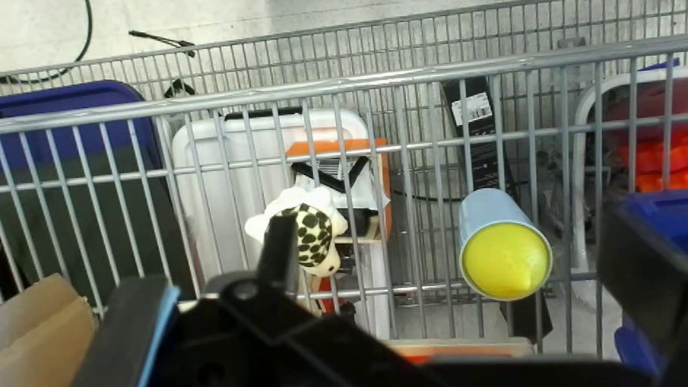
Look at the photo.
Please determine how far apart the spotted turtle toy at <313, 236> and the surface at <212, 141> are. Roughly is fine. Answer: 49 cm
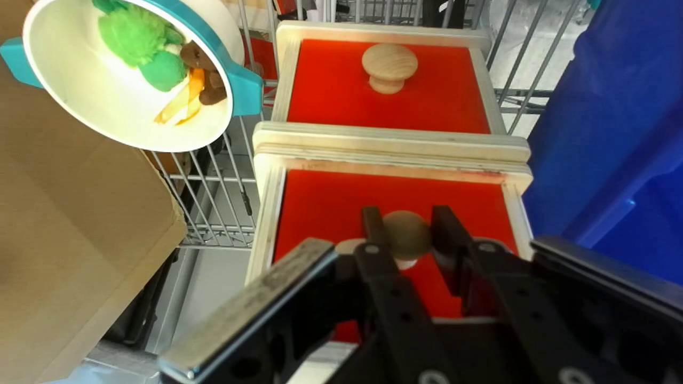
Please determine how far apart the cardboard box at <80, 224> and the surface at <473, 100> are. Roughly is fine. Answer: 34 cm
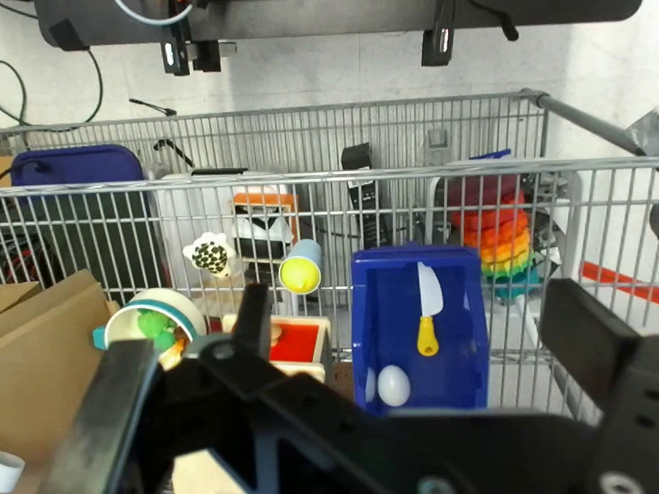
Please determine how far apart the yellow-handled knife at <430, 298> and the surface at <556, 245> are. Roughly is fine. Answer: 57 cm
